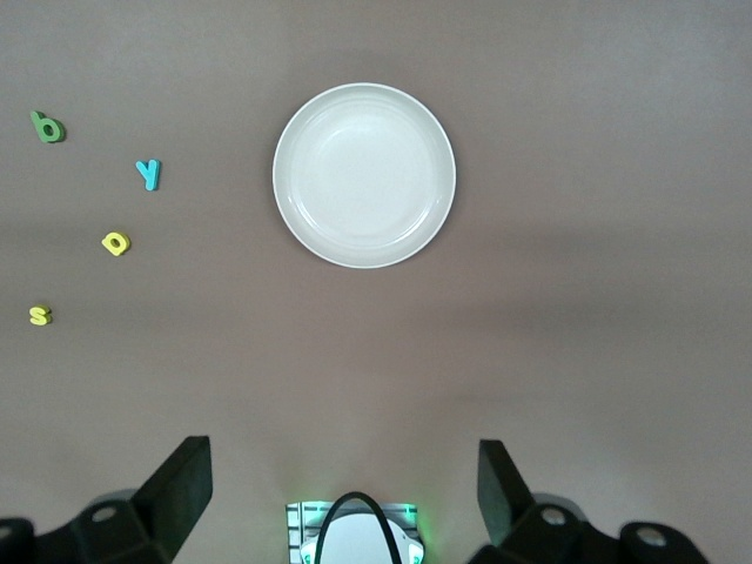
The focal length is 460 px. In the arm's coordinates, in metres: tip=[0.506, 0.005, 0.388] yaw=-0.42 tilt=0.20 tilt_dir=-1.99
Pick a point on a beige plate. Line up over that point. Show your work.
Beige plate: pixel (366, 175)
Where the gripper would land: (365, 230)
Offset right in the image ≈ 0.001 m
Offset up in the image ≈ 0.063 m
Image right, in the arm's axes = (cos(yaw), sin(yaw)) = (cos(-0.42), sin(-0.42)) = (0.913, -0.408)
Image up, in the arm's axes = (-sin(yaw), cos(yaw)) = (0.408, 0.913)
Move = offset right · image right + offset up · image up = 0.001 · (0.913, -0.408) + 0.063 · (0.408, 0.913) = (0.027, 0.057) m
New position = tip + move = (0.506, 0.005) + (0.027, 0.057) = (0.533, 0.062) m
Distance to move = √(0.027² + 0.057²) = 0.063 m
Lined up before moving (within 0.02 m)? 0.063 ≥ 0.02, so no
